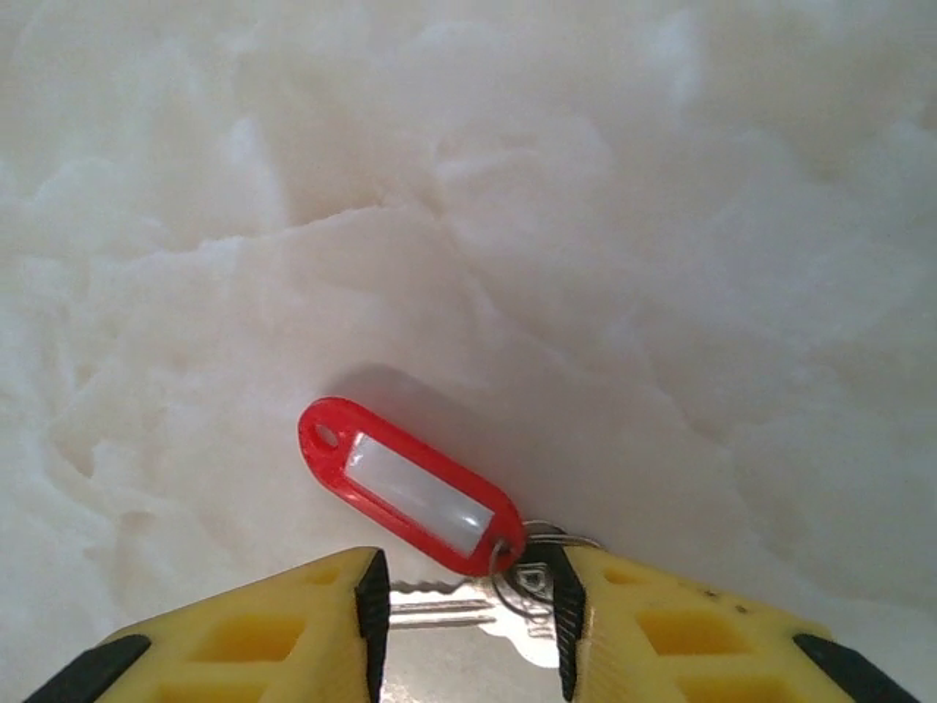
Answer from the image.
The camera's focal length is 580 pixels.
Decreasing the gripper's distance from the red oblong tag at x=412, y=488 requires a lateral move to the left.
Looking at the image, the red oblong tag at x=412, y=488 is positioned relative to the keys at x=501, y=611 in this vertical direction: up.
